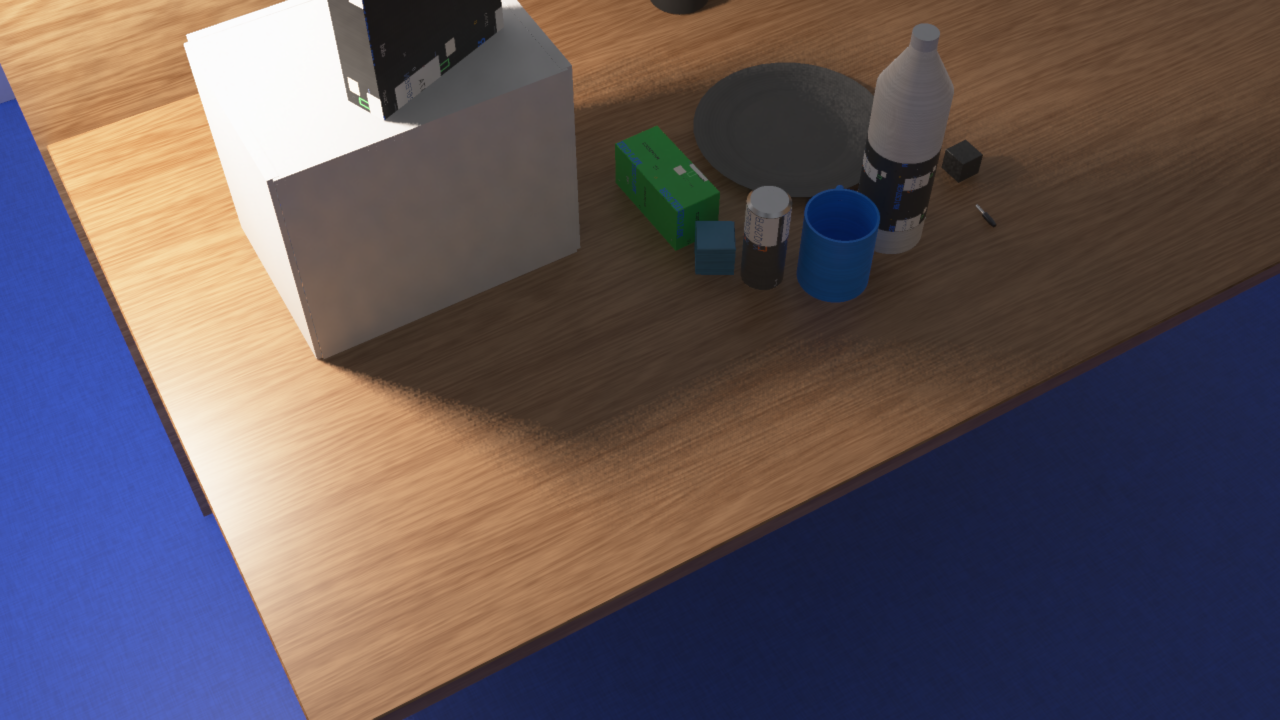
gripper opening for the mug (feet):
0.3
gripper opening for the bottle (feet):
0.3
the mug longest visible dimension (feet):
0.4
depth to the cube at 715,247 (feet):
5.6
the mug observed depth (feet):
5.5
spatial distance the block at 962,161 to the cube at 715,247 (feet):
1.2
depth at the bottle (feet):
5.3
